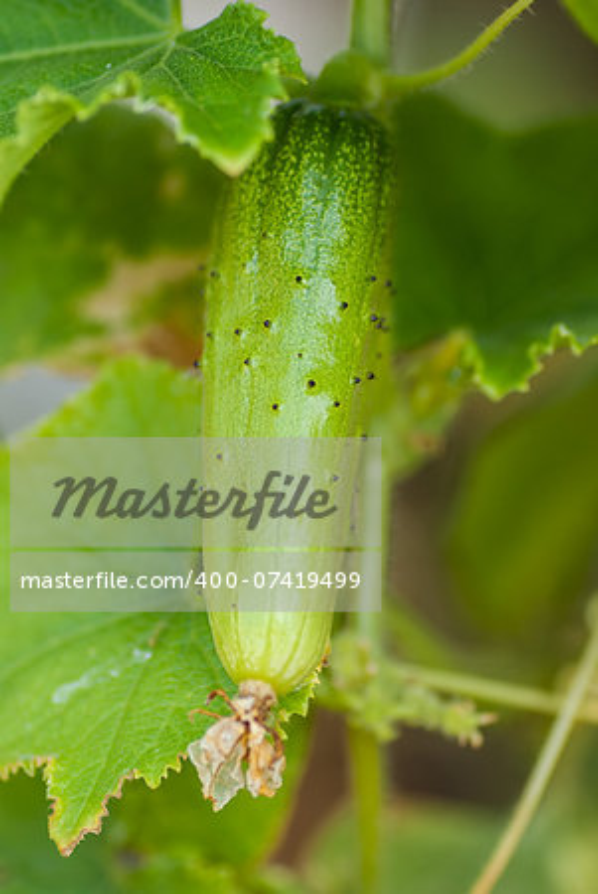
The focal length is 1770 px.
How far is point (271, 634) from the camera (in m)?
0.310
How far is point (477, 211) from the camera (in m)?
0.451
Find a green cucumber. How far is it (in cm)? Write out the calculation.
Pixel: (295, 328)
Opposite edges: (259, 678), (318, 106)
Apparent size = √((318 - 259)² + (678 - 106)²) = 575 px
Actual size ≈ 10.8 cm
Distance = focal length · actual size / apparent size = 1770 · 10.8 / 575 = 33.2 cm
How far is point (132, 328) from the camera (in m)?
0.471
